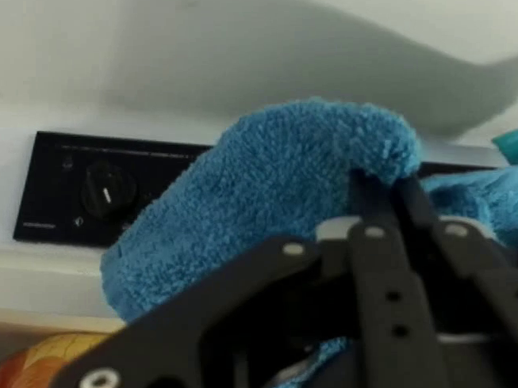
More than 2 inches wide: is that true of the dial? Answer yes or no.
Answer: No.
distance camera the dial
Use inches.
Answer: Estimated at 10.2 inches.
